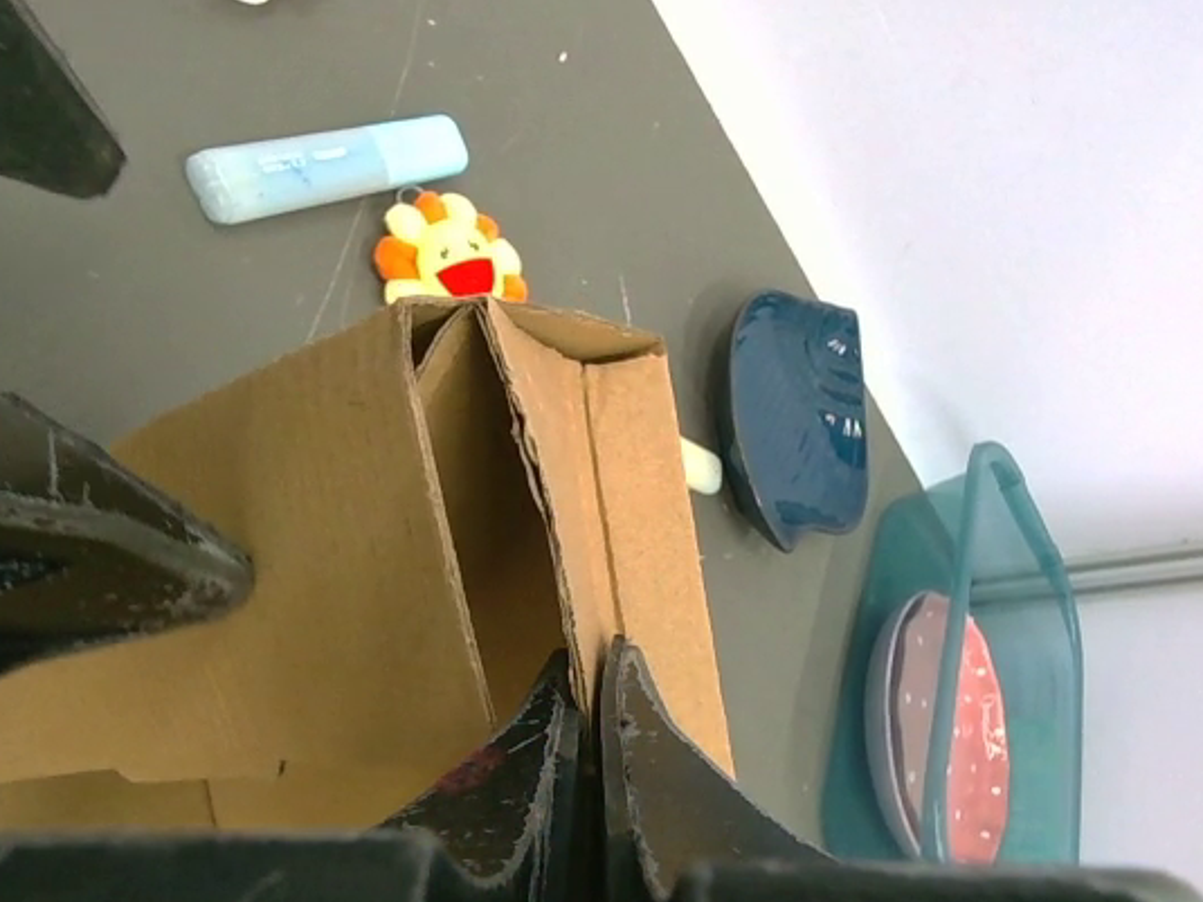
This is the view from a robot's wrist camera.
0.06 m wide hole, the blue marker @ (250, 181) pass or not Yes
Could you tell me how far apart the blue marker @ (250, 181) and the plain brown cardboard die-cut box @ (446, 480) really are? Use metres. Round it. They're about 0.22 m apart.
